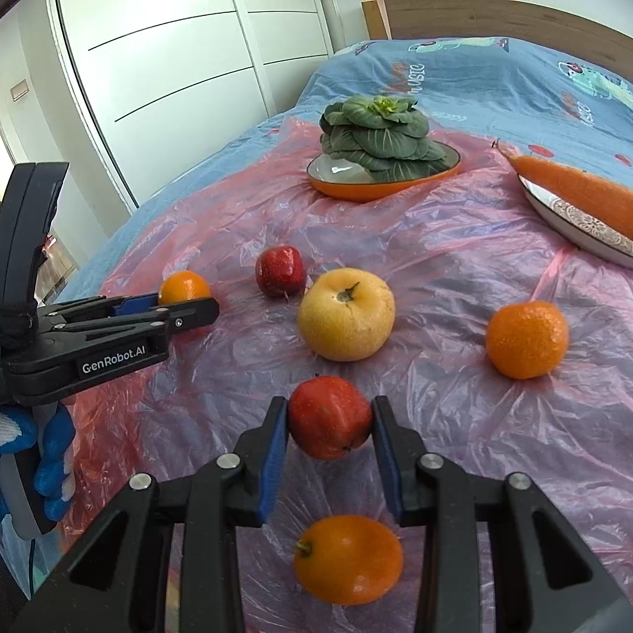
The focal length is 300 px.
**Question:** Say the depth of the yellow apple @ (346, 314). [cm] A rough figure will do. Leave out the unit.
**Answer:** 15

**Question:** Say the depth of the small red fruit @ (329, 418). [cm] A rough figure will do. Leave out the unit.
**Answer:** 11

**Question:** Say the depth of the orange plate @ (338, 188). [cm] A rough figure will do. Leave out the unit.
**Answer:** 26

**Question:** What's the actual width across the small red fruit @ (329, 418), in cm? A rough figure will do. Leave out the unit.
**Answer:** 3

